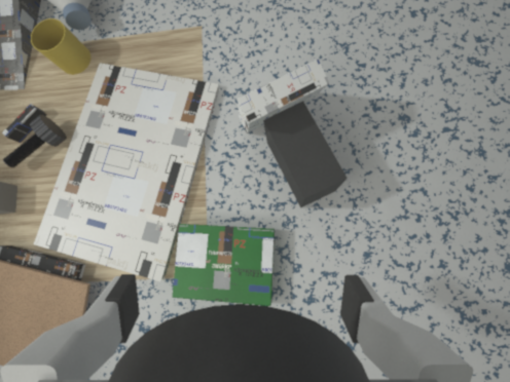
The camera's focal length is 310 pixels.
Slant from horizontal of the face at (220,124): 0 degrees
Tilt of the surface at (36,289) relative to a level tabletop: 11 degrees
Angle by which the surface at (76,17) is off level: 90 degrees
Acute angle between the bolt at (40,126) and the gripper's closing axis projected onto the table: 40 degrees
